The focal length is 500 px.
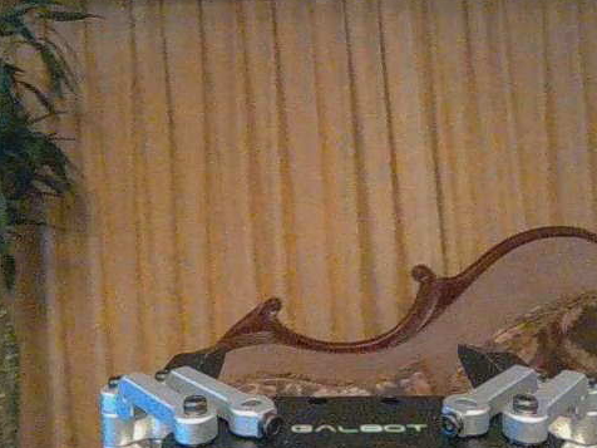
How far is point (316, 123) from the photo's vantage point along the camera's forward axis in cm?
236.4

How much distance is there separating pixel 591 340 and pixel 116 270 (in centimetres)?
197.4

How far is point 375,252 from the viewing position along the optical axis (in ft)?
7.585

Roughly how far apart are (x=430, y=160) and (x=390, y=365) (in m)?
1.076

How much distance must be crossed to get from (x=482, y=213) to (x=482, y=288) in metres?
0.690

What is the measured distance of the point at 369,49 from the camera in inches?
93.47

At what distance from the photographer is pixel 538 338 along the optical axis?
5.023 feet

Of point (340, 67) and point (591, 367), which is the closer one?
point (591, 367)

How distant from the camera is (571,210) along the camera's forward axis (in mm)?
2371

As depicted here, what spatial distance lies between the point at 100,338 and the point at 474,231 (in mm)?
1844

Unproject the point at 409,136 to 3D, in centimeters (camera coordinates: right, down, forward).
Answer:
(52.5, -41.4, 232.7)

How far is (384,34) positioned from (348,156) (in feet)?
1.998

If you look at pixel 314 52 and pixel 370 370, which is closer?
pixel 370 370

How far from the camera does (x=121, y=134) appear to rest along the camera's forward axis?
93.27 inches

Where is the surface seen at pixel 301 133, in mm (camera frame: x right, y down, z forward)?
(17, -428, 2361)

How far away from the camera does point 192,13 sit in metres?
2.401

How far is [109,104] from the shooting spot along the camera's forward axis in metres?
2.376

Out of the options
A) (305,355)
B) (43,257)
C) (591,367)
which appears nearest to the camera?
(591,367)

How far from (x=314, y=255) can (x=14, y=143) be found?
1.281m

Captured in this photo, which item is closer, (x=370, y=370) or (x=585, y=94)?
(x=370, y=370)

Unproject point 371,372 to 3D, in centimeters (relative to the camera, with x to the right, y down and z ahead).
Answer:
(25.3, 50.9, 167.6)

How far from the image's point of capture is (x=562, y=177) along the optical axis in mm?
2381

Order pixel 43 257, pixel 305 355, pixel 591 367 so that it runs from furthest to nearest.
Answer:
1. pixel 43 257
2. pixel 305 355
3. pixel 591 367
